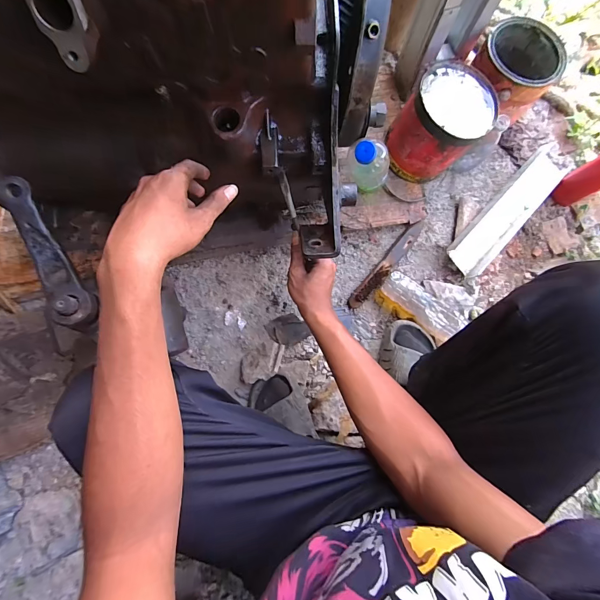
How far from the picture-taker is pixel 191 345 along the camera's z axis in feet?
2.164

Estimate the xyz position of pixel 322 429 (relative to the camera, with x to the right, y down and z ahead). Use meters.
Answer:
(0.045, 0.256, 0.652)

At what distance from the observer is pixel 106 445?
26.1 cm

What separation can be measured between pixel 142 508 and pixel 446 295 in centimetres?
61.8

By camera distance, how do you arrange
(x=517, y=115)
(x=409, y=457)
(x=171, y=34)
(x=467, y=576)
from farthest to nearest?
(x=517, y=115), (x=409, y=457), (x=171, y=34), (x=467, y=576)

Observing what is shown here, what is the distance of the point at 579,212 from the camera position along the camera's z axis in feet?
2.300

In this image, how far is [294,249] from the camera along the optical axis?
493mm

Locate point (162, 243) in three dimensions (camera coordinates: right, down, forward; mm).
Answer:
(-117, -49, 274)

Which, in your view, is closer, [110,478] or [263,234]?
[110,478]

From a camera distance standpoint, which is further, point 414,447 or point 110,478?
point 414,447

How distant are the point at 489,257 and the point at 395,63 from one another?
47.7 cm

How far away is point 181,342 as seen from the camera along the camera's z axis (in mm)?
579

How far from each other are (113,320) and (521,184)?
2.886 ft

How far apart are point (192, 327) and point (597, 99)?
122.6 centimetres

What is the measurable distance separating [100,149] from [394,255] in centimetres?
54.6

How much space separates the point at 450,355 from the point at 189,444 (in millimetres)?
339

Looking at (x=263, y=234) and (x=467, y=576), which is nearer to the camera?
(x=467, y=576)

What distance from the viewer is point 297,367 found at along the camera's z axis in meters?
0.675

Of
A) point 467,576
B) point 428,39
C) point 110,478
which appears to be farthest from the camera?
point 428,39

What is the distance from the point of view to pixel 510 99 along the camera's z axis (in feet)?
1.847

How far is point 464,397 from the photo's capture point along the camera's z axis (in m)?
0.382

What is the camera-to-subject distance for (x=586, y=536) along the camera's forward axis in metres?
0.207

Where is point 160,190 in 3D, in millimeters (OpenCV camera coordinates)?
(-125, -99, 287)
